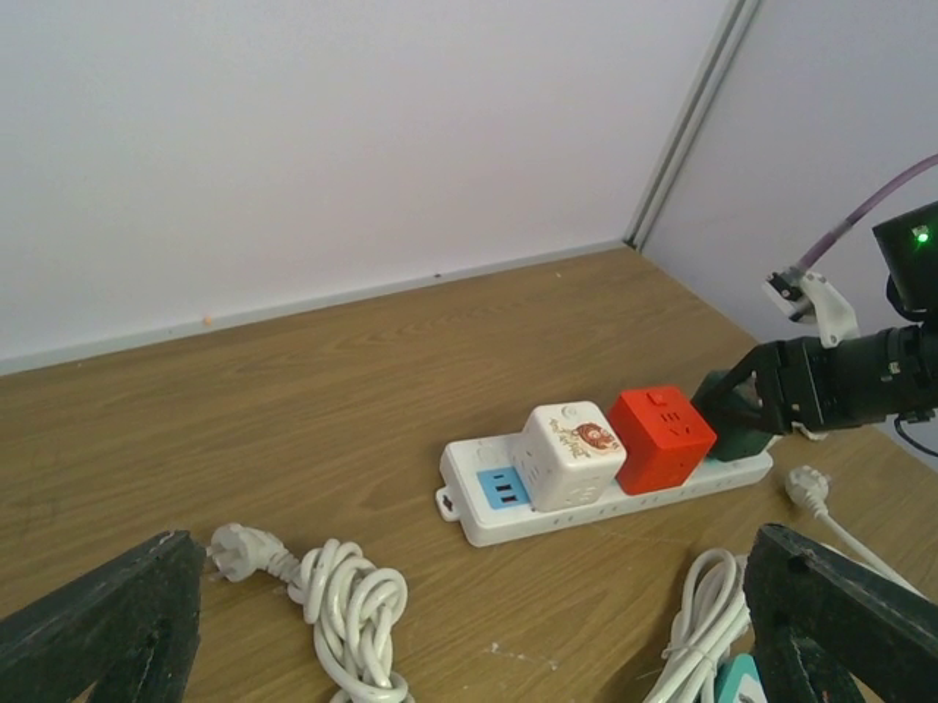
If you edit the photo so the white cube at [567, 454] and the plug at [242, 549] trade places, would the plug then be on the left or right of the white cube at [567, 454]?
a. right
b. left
a
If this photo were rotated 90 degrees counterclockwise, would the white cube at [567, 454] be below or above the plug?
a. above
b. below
a
